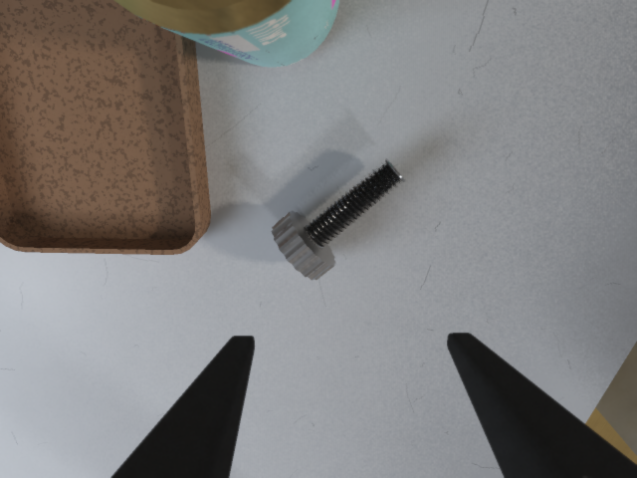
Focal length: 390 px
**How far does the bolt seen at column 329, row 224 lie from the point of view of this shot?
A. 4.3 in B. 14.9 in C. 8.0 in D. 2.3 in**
C.

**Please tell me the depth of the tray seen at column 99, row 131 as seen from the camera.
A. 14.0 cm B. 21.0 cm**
B.

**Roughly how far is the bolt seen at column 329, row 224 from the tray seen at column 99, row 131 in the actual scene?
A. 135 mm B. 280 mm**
A.

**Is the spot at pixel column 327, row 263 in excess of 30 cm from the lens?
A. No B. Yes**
A.

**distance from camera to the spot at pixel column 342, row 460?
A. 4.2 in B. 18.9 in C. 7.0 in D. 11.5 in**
D.

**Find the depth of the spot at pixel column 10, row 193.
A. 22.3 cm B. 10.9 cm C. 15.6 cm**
A.

